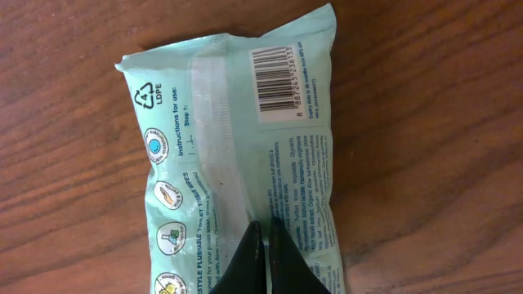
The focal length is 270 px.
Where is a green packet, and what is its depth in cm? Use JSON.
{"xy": [230, 91], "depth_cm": 8.9}
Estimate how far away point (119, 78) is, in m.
0.122
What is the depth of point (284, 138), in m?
0.090
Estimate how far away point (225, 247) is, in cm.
9.7
